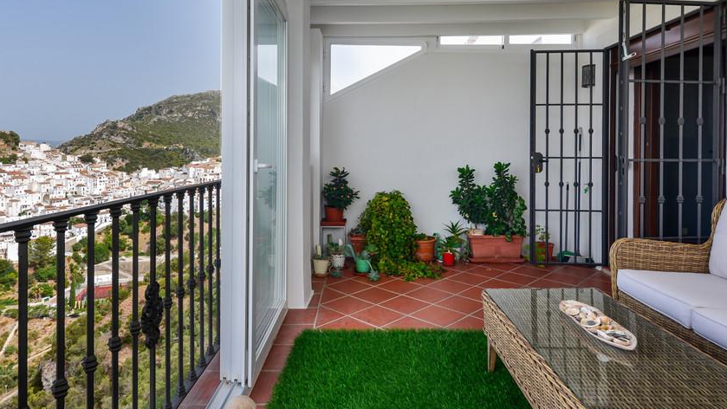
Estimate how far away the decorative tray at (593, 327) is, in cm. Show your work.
Edges: (562, 300), (634, 350)
Actual size ≈ 35.0 cm
Apparent size = sqrt((634 - 562)^2 + (350 - 300)^2) = 88 px
Focal length ≈ 440 px
Distance from the camera = focal length * actual size / apparent size = 440 * 35.0 / 88 = 175.0 cm
